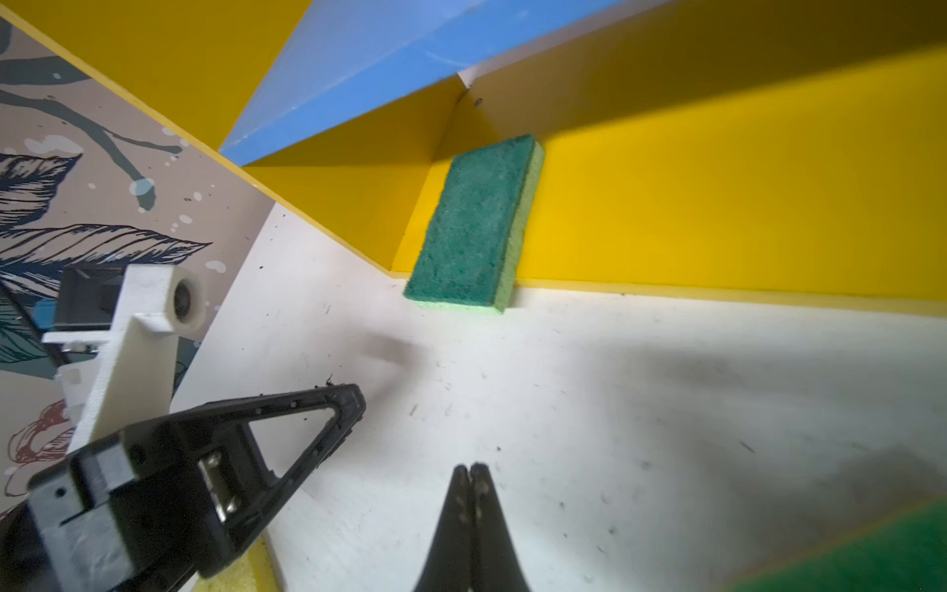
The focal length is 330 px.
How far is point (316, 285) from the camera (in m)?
0.360
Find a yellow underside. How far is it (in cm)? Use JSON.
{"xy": [741, 128], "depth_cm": 16.3}
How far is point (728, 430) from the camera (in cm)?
13.1
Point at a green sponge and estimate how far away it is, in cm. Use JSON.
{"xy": [465, 270], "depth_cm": 20.3}
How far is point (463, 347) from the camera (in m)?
0.218
